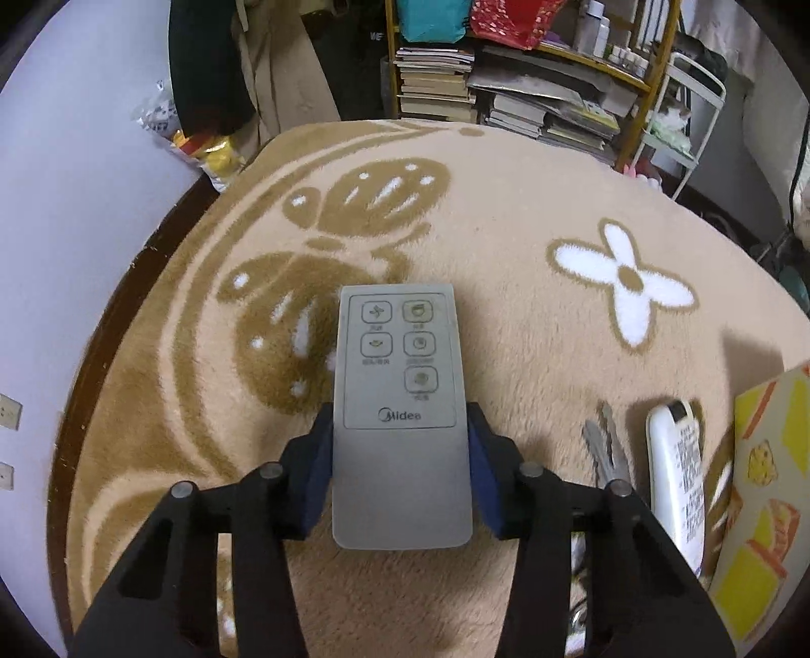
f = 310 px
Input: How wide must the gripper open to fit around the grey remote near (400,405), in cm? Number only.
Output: 5.0
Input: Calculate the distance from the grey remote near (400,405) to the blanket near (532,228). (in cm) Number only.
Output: 13.4
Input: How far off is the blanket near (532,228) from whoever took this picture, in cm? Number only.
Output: 17.1
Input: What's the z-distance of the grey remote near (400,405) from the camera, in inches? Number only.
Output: 4.5
